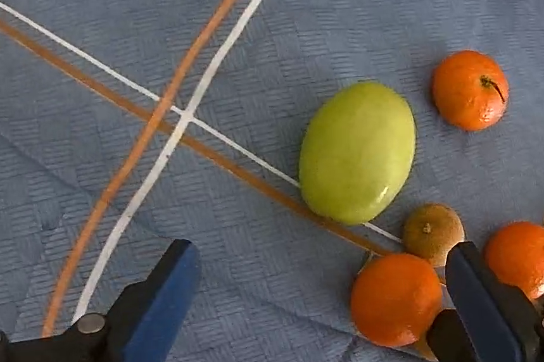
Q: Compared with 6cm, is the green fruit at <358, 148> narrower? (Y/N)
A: Y.
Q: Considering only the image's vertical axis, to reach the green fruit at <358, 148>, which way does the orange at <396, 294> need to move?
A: Up.
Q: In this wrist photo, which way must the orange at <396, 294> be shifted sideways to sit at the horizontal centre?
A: Left.
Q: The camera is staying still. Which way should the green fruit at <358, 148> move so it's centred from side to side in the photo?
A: Left.
